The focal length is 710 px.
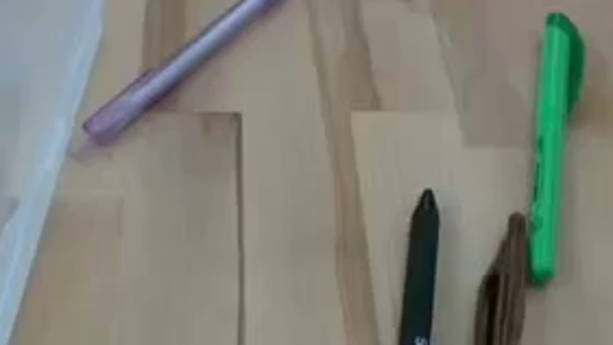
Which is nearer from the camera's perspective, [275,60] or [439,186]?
[439,186]

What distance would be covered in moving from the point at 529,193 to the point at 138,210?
0.477 feet

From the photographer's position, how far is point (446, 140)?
0.947ft

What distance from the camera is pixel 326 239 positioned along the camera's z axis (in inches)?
9.95

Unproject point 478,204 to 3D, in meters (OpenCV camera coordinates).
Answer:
(0.063, 0.012, 0.269)

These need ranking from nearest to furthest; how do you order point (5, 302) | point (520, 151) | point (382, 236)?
point (5, 302) → point (382, 236) → point (520, 151)

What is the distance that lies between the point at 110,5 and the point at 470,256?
0.654ft

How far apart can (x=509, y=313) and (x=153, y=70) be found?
16.9 cm

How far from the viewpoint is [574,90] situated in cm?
30.5

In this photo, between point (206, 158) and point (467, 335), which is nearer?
point (467, 335)

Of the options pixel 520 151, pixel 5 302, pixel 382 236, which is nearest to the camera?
pixel 5 302

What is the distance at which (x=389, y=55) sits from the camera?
320 mm

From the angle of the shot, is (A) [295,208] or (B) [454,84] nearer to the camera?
(A) [295,208]

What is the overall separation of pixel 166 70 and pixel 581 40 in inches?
6.99

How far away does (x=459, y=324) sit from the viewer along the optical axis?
0.769 ft

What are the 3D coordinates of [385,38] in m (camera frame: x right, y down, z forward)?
(0.034, -0.059, 0.328)

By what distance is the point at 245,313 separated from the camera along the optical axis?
0.230 metres

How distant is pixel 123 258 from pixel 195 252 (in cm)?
2.5

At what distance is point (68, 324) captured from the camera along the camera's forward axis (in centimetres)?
22.2

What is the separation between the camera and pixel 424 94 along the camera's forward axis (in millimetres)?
305

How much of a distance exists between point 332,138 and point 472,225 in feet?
0.210

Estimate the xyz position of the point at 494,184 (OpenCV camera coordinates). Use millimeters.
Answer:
(70, 5, 276)

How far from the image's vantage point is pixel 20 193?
255 millimetres
